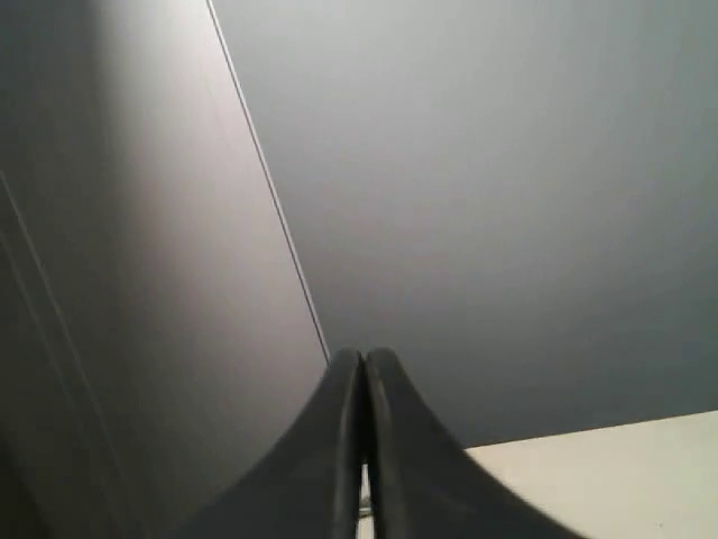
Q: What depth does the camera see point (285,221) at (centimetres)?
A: 105.3 centimetres
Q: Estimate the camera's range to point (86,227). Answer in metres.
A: 1.150 metres
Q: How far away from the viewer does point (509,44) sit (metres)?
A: 0.876 metres
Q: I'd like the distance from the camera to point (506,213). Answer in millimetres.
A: 947 millimetres
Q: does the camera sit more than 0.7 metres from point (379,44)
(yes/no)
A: yes
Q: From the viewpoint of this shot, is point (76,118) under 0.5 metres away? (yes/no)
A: no
